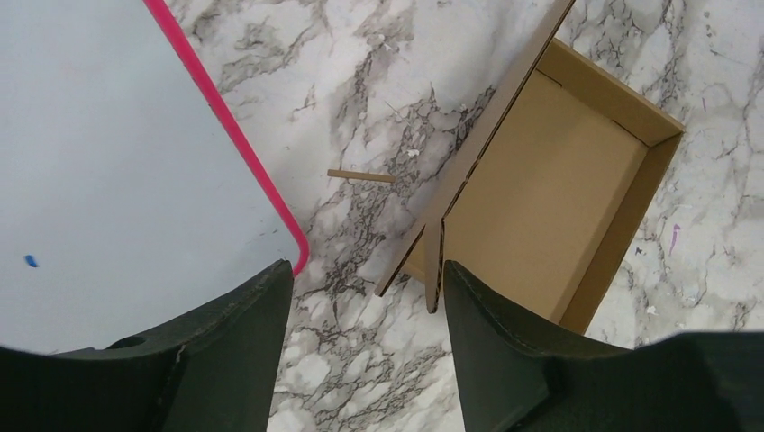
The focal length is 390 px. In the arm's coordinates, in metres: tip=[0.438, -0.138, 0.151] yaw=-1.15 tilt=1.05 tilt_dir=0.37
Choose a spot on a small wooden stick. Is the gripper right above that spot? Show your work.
Small wooden stick: pixel (335, 173)
Spot straight below the gripper: (357, 280)
Gap right in the image ≈ -0.017 m
Gap up in the image ≈ 0.077 m
Image right, in the arm's axes = (cos(yaw), sin(yaw)) = (cos(-1.15), sin(-1.15)) = (0.408, -0.913)
Image up, in the arm's axes = (-sin(yaw), cos(yaw)) = (0.913, 0.408)
Move = gap right × image right + gap up × image up = -0.017 × (0.408, -0.913) + 0.077 × (0.913, 0.408) = (0.063, 0.047) m
Goal = tip + move = (0.438, -0.138) + (0.063, 0.047) = (0.501, -0.091) m
Distance to move = √(0.063² + 0.047²) = 0.079 m
Lined up (within 0.02 m)? 0.079 ≥ 0.02, so no
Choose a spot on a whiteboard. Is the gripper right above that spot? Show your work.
Whiteboard: pixel (144, 225)
Spot straight below the gripper: (357, 280)
Gap right in the image ≈ -0.103 m
Gap up in the image ≈ 0.022 m
Image right, in the arm's axes = (cos(yaw), sin(yaw)) = (cos(-1.15), sin(-1.15)) = (0.408, -0.913)
Image up, in the arm's axes = (-sin(yaw), cos(yaw)) = (0.913, 0.408)
Move = gap right × image right + gap up × image up = -0.103 × (0.408, -0.913) + 0.022 × (0.913, 0.408) = (-0.022, 0.103) m
Goal = tip + move = (0.438, -0.138) + (-0.022, 0.103) = (0.416, -0.035) m
Distance to move = √((-0.022)² + 0.103²) = 0.105 m
Lined up (within 0.02 m)? 0.105 ≥ 0.02, so no
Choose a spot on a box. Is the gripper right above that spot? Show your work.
Box: pixel (537, 207)
Spot straight below the gripper: (357, 280)
Gap right in the image ≈ 0.136 m
Gap up in the image ≈ 0.055 m
Image right, in the arm's axes = (cos(yaw), sin(yaw)) = (cos(-1.15), sin(-1.15)) = (0.408, -0.913)
Image up, in the arm's axes = (-sin(yaw), cos(yaw)) = (0.913, 0.408)
Move = gap right × image right + gap up × image up = 0.136 × (0.408, -0.913) + 0.055 × (0.913, 0.408) = (0.106, -0.102) m
Goal = tip + move = (0.438, -0.138) + (0.106, -0.102) = (0.544, -0.240) m
Distance to move = √(0.106² + (-0.102)²) = 0.147 m
Lined up (within 0.02 m)? 0.147 ≥ 0.02, so no
